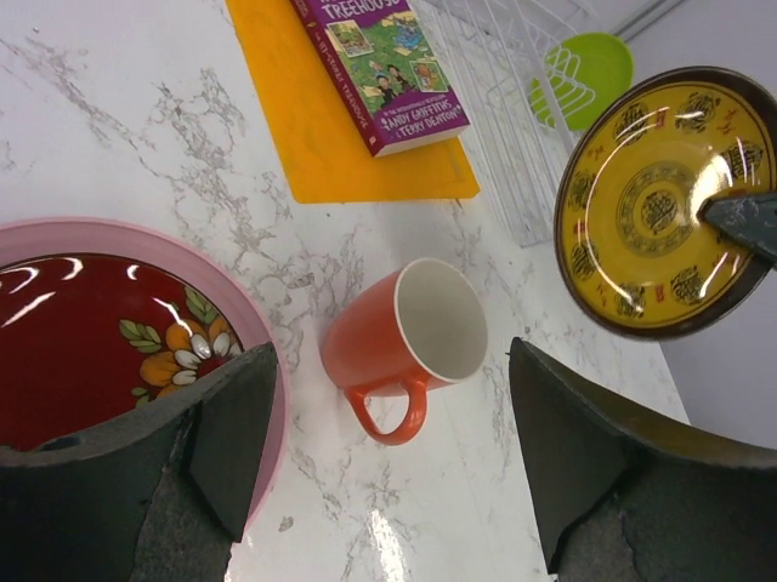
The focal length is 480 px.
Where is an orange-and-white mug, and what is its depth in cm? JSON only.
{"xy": [395, 340], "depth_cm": 27.6}
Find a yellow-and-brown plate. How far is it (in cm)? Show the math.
Pixel: (686, 138)
Edges: (653, 337), (677, 69)
Apparent size = √((677 - 653)² + (337 - 69)²) = 269 px
Physical size ≈ 14.6 cm
Depth = focal length · physical size / apparent size = 480 · 14.6 / 269 = 26.1 cm
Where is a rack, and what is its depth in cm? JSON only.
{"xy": [498, 45], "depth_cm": 76.1}
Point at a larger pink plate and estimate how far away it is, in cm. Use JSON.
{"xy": [37, 239], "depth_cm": 24.1}
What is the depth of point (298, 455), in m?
0.32
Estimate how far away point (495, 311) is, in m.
0.51
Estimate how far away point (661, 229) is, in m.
0.28
